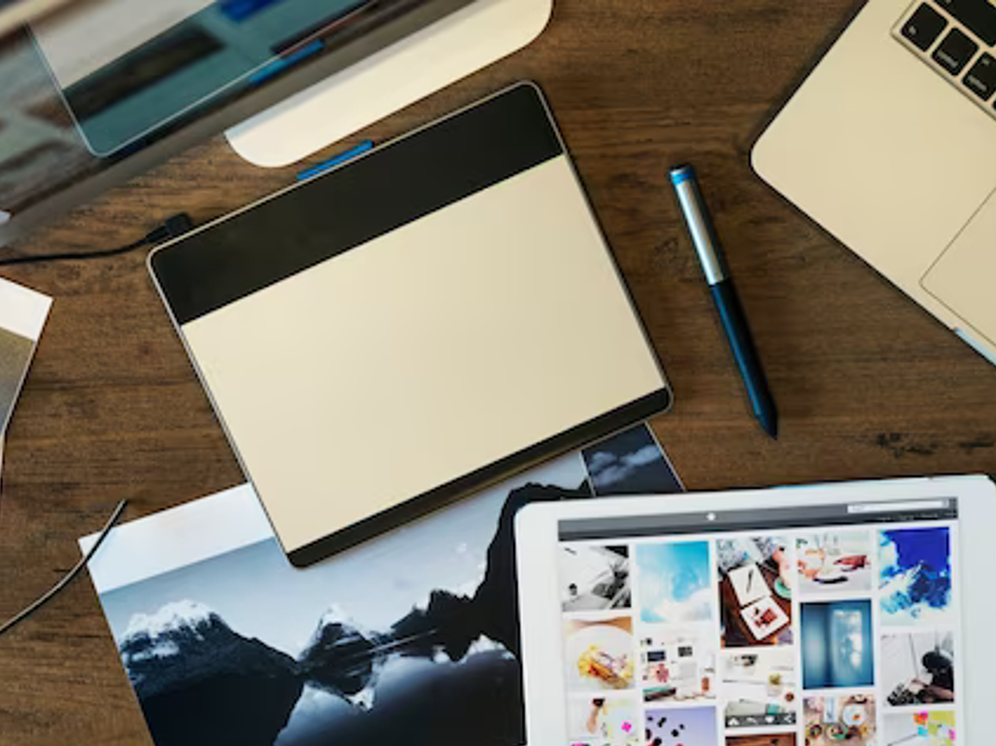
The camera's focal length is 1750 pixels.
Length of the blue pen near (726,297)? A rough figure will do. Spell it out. Fourteen centimetres
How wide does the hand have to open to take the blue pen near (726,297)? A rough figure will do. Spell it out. One centimetre
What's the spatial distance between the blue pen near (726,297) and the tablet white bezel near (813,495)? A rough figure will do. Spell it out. Eleven centimetres
